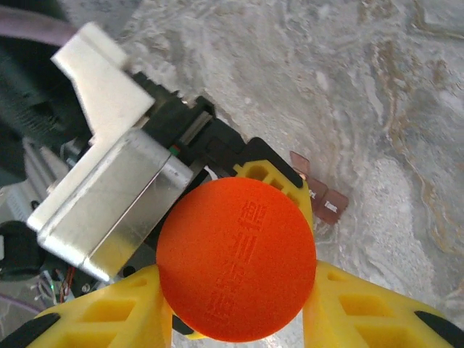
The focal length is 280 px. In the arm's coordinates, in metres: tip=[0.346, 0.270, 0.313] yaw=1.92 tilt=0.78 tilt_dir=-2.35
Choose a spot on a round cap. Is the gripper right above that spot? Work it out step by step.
Round cap: pixel (235, 246)
Going straight down, the gripper lands at: (236, 281)
Error right in the picture ≈ 0.004 m
Error up in the picture ≈ 0.012 m
Picture right, in the arm's axes = (cos(yaw), sin(yaw)) = (cos(1.92), sin(1.92)) = (-0.342, 0.940)
Picture up, in the arm's axes = (-sin(yaw), cos(yaw)) = (-0.940, -0.342)
Move = error right × picture right + error up × picture up = 0.004 × (-0.342, 0.940) + 0.012 × (-0.940, -0.342) = (-0.013, 0.000) m
Goal = tip + move = (0.346, 0.270) + (-0.013, 0.000) = (0.333, 0.270) m
Length of the move = √((-0.013)² + 0.000²) = 0.013 m
Lined up (within 0.02 m)? 0.013 < 0.02, so yes
